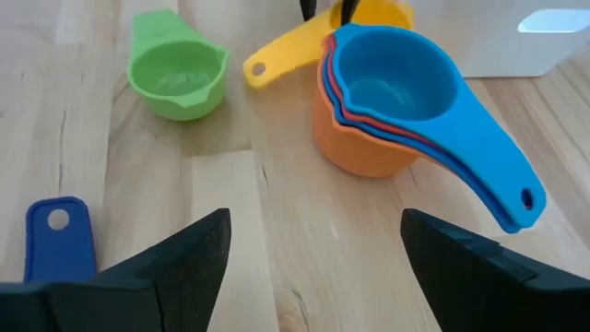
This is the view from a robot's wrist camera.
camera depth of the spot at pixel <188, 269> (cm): 7.0
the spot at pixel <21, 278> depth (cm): 15.7
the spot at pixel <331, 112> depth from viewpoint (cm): 16.5
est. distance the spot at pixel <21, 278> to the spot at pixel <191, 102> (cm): 13.0
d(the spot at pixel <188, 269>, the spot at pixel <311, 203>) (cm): 12.9
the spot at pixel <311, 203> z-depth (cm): 19.4
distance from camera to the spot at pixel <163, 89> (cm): 21.4
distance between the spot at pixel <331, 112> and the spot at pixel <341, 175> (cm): 5.6
